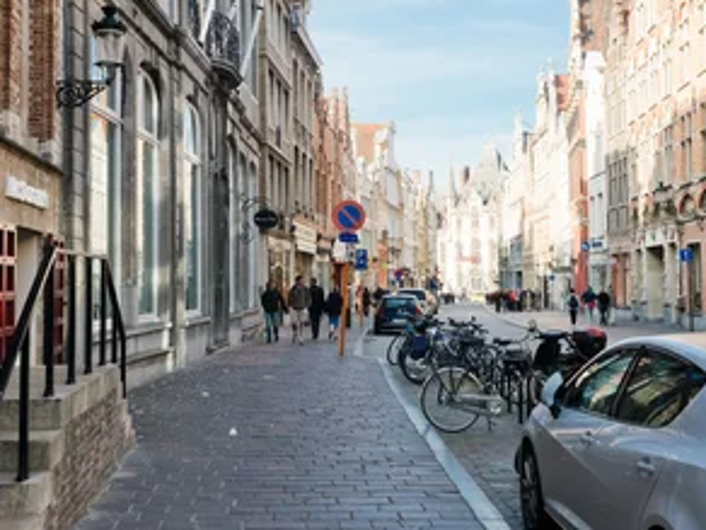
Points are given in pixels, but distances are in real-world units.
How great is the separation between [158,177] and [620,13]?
3712 cm

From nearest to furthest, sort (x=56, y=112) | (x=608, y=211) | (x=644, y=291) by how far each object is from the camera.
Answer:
(x=56, y=112), (x=644, y=291), (x=608, y=211)

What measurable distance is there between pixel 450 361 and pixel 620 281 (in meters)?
37.1

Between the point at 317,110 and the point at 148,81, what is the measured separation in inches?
1302

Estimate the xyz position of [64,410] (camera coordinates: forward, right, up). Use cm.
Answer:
(659, -177, -89)

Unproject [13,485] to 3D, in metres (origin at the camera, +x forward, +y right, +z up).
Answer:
(5.80, -1.83, -1.18)

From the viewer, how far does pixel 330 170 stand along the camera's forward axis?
57000mm

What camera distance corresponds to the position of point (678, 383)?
4.96 metres

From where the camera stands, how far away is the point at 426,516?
24.3ft

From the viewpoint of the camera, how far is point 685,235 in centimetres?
3869

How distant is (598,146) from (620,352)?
52628 mm

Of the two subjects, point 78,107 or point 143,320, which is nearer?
point 78,107

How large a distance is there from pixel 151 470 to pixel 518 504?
312 centimetres

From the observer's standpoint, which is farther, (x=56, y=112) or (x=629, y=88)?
(x=629, y=88)

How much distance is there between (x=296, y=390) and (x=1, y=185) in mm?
6081

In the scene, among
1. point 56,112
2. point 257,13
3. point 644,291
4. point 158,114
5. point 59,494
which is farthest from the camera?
point 644,291

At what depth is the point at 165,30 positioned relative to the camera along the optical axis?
1869cm

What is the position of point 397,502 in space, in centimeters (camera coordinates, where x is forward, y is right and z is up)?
(788, 33, -174)

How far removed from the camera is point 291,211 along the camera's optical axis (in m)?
41.6

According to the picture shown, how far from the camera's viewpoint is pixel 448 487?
333 inches

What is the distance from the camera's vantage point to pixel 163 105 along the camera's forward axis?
18873 millimetres

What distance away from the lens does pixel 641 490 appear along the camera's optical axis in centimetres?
483

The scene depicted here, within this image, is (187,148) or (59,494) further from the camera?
(187,148)
